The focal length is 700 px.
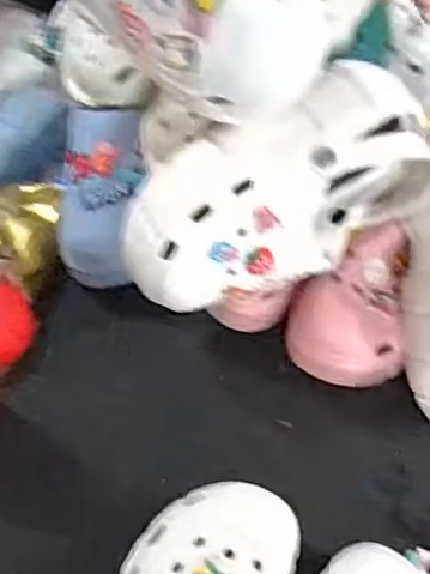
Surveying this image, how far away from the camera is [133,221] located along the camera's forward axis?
559mm

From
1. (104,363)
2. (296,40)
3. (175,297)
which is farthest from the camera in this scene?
(104,363)

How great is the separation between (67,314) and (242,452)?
0.690ft

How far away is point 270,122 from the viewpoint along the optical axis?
516 mm

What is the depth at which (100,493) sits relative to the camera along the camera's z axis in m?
0.58

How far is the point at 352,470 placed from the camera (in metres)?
0.58

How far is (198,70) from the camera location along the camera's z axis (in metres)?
0.49

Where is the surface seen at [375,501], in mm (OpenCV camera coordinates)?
(133, 178, 569)

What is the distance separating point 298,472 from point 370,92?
31.3 cm

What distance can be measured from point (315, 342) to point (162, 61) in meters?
0.26

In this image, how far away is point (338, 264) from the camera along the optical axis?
0.59 metres

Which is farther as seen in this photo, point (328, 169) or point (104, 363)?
point (104, 363)

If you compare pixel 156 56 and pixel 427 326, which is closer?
pixel 156 56

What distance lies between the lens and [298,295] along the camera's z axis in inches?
24.73

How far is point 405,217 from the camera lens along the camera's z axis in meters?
0.59

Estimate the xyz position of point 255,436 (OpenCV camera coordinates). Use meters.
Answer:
(0.035, 0.130, 0.602)

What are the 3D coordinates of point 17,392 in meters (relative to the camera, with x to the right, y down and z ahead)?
(-0.176, 0.094, 0.619)

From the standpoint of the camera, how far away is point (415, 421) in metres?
0.63

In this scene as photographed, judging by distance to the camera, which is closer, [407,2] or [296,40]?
[296,40]

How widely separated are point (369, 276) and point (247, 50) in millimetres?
235

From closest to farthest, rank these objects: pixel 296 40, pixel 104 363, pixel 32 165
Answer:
pixel 296 40 < pixel 104 363 < pixel 32 165

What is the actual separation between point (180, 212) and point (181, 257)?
0.04m

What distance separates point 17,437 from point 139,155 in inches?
10.94
